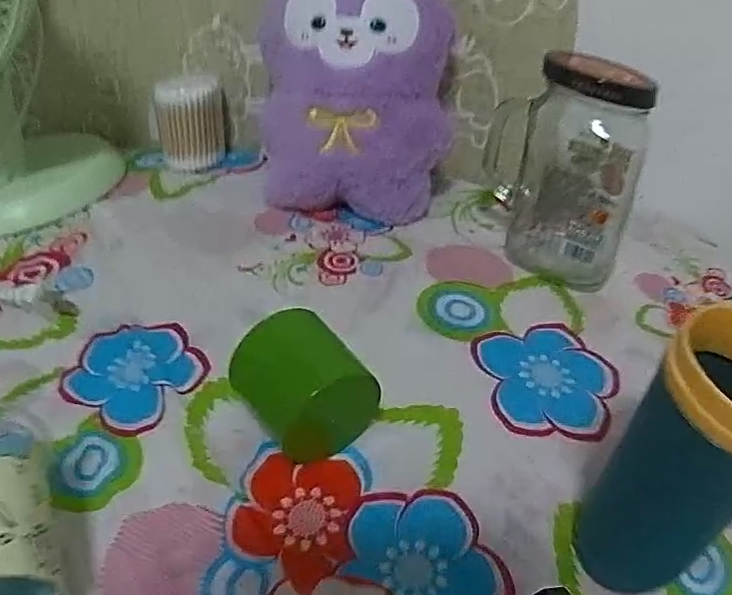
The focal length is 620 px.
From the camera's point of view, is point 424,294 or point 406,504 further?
point 424,294

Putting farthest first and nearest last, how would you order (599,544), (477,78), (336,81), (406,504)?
(477,78), (336,81), (406,504), (599,544)

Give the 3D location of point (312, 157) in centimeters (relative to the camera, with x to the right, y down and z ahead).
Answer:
(-3.4, -9.6, 41.4)

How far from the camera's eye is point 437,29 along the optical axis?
39.8 centimetres

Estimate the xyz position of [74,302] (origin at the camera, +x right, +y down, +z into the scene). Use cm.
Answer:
(-17.5, -0.2, 34.4)

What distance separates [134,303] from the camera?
34.6 cm

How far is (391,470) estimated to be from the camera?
10.27 inches

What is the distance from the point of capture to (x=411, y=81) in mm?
398

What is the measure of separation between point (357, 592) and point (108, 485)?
0.384 ft

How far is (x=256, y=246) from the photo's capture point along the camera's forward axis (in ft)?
1.323

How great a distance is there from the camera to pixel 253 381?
0.830ft

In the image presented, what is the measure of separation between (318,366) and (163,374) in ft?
0.329

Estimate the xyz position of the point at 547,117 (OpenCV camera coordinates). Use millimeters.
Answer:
(113, -112, 356)

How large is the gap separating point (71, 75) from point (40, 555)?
48.5 centimetres

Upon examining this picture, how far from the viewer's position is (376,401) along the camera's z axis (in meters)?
0.264

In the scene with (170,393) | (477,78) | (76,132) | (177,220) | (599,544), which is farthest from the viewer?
(76,132)

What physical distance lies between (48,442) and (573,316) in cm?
30.6

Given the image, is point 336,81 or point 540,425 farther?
point 336,81

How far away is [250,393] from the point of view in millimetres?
256

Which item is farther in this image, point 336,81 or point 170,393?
point 336,81

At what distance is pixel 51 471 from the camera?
0.242 metres

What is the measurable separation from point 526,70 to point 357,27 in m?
0.151

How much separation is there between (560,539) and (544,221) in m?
0.204
